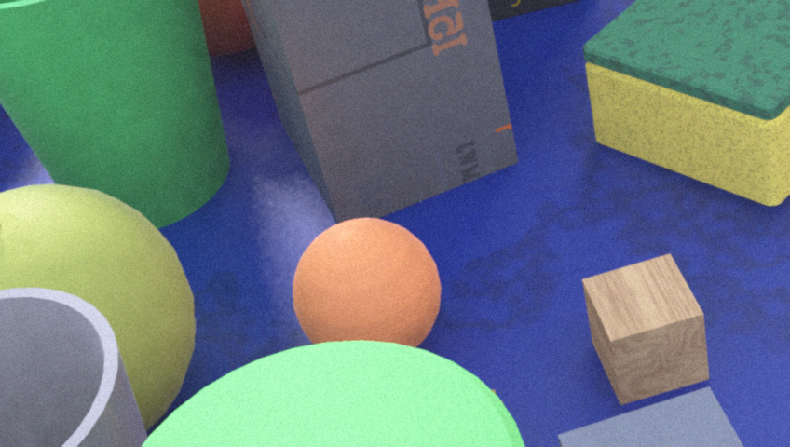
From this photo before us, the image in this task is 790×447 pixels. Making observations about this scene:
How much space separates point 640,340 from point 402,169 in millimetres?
117

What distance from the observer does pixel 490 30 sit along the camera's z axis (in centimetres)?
42.4

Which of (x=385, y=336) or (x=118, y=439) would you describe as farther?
(x=385, y=336)

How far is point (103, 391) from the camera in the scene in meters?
0.278

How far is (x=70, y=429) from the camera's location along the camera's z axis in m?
0.331

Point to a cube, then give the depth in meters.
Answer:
(646, 329), 0.355 meters

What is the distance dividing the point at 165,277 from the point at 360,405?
0.496 feet

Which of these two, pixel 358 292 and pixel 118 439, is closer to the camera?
pixel 118 439

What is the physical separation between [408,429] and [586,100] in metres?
0.271

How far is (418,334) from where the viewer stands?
0.384 metres

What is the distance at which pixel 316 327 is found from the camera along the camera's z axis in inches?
14.96

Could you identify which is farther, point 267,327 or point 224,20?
point 224,20

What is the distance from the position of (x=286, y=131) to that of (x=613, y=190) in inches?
5.04

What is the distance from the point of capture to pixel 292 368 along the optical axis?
0.242 m

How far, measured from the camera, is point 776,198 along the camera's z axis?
41.2cm

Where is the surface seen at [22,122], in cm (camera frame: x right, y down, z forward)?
(-12.1, -3.3, 44.4)

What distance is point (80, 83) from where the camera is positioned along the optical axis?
422 mm

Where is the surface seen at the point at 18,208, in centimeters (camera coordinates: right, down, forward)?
(-10.2, -0.4, 36.7)
